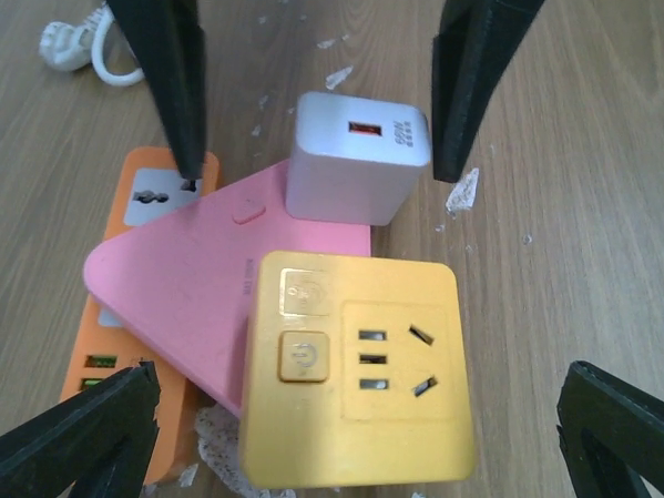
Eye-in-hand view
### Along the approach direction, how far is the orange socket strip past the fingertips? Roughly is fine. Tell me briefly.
Estimated 8 cm.

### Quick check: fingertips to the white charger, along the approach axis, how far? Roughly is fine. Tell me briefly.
About 8 cm, forward only.

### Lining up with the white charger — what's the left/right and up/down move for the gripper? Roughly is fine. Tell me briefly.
That's 0 cm to the right and 3 cm up.

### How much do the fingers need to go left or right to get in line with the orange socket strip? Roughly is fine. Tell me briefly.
About 11 cm to the left, I think.

